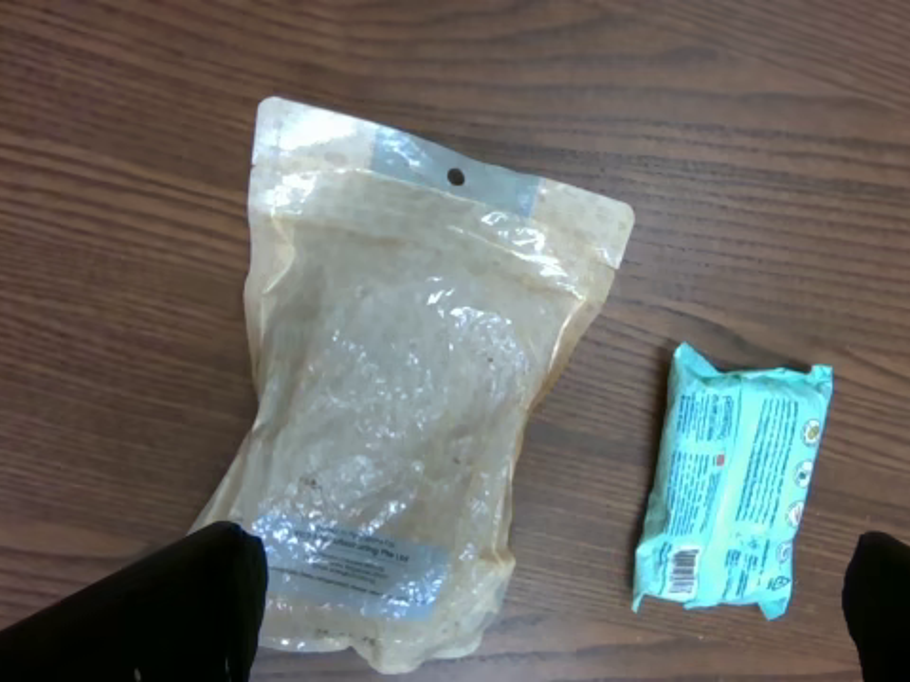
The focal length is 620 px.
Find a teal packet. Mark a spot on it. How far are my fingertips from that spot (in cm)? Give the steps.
Where the fingertips would meet: at (541, 560), depth ≈ 9.5 cm
Teal packet: at (746, 415), depth ≈ 27.6 cm
Forward = object depth - fingertip depth = 27.6 - 9.5 = 18.1 cm
Right of the fingertips ≈ 9.0 cm
Down from the fingertips ≈ -0.1 cm
Distance = sqrt(forward^2 + right^2 + down^2) = sqrt(18.1^2 + 9.0^2 + (-0.1)^2) = 20.2 cm
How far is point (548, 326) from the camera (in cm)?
26.4
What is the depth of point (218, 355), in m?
0.270
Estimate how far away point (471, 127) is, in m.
0.277
